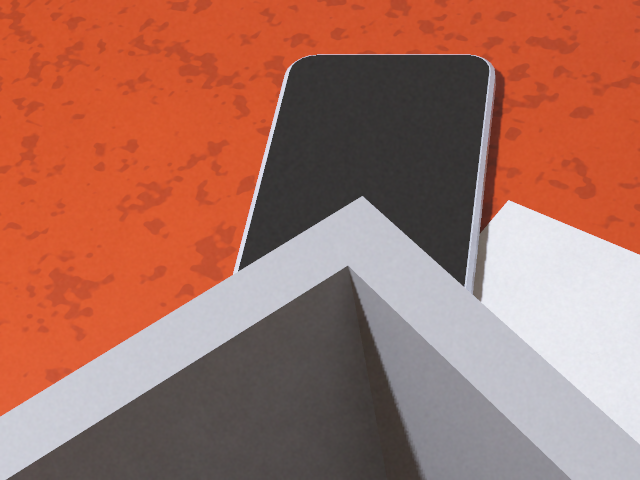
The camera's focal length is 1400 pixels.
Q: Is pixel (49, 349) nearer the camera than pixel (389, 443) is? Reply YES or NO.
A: NO
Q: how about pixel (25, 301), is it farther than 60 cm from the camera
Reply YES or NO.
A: NO
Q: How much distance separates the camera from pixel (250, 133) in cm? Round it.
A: 50 cm
